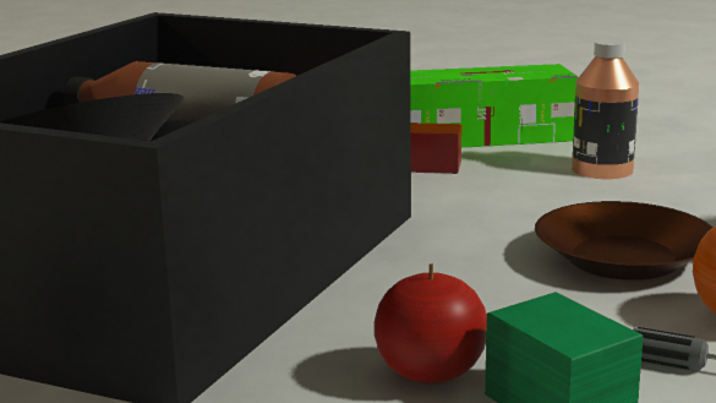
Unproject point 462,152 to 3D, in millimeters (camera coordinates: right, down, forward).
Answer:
(112, -53, 1219)

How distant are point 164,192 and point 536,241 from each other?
15.92 inches

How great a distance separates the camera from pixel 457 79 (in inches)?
48.15

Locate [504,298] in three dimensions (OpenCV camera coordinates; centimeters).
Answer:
(11.2, 7.4, 85.5)

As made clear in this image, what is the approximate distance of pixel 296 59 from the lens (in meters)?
1.016

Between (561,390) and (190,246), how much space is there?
0.238m

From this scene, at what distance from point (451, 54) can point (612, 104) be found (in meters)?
0.627

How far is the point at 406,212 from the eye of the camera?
1.019 m

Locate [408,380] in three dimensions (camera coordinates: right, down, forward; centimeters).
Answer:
(3.3, 11.7, 73.6)

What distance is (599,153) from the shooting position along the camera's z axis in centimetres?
111.5

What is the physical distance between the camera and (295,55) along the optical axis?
3.332 feet

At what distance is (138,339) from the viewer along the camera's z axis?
700mm

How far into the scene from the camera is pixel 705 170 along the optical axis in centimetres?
114.2

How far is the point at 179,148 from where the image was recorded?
67.0 centimetres

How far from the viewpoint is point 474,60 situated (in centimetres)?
165.8
